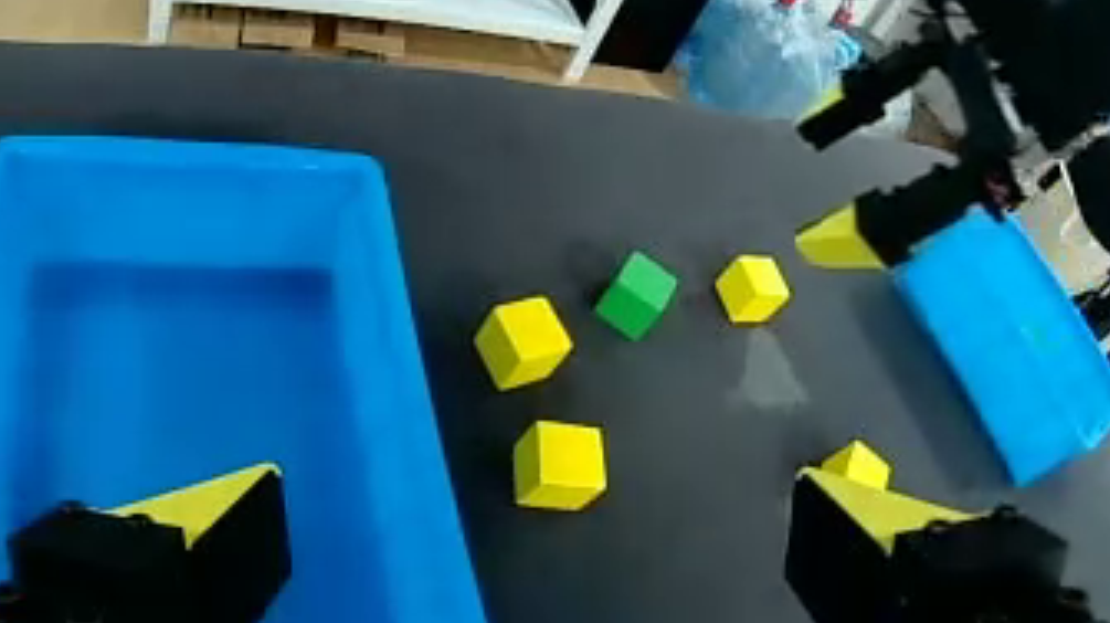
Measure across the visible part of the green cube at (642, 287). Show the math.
Actual size ≈ 4.4 cm
Edges: (615, 329), (659, 263)
Size in pixels = √((659 - 615)² + (329 - 263)²) = 79 px
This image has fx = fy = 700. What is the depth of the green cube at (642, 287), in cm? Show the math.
Distance from the camera = focal length · actual size / size in pixels = 700 · 4.4 / 79 = 39.0 cm
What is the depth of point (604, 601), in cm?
27.0
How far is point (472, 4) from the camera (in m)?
1.669
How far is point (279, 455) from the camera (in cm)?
25.8
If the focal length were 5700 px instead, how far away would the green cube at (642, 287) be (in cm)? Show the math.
Distance from the camera = focal length · actual size / size in pixels = 5700 · 4.4 / 79 = 317.5 cm
